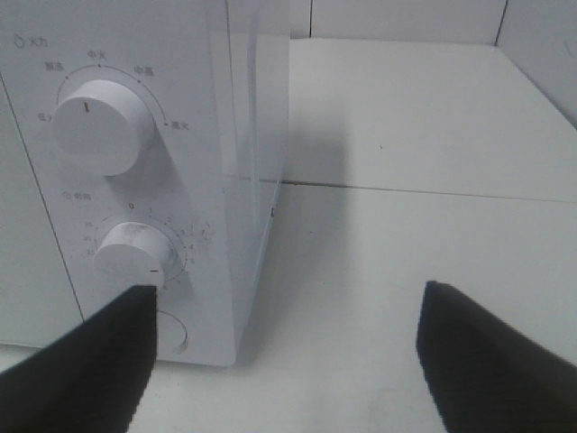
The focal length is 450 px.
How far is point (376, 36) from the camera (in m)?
0.993
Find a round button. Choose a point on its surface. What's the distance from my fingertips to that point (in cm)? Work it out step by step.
Where the fingertips would meet: pixel (289, 316), depth ≈ 12.0 cm
Round button: pixel (103, 125), depth ≈ 18.5 cm
Ahead = object depth − fingertip depth = 18.5 − 12.0 = 6.5 cm
Right of the fingertips ≈ -7.6 cm
Down from the fingertips ≈ -6.1 cm
Straight-line distance = √(ahead² + right² + down²) = √(6.5² + (-7.6)² + (-6.1)²) = 11.7 cm
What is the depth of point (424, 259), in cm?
40.8
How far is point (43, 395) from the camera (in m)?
0.069
